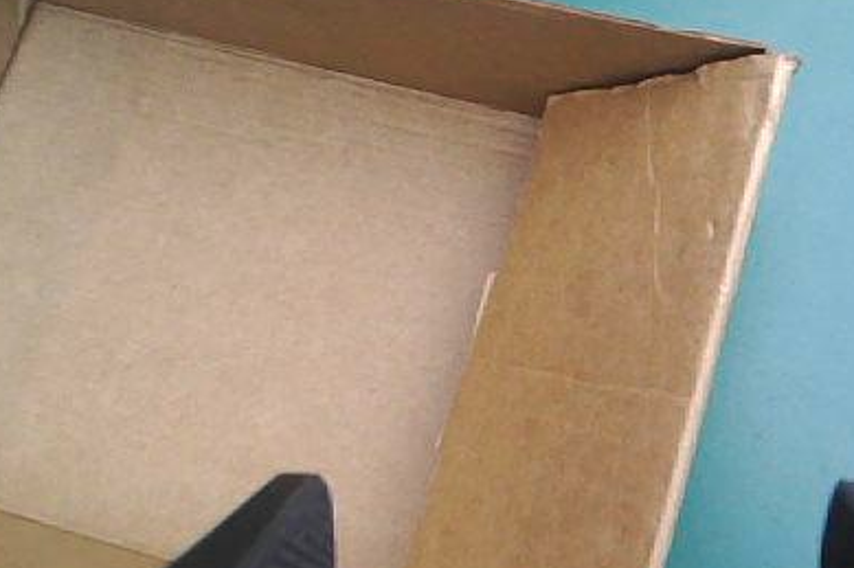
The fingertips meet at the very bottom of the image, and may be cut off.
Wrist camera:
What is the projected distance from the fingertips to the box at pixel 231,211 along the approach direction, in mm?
259 millimetres.
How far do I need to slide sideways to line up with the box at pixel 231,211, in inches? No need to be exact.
Left by 5 inches.
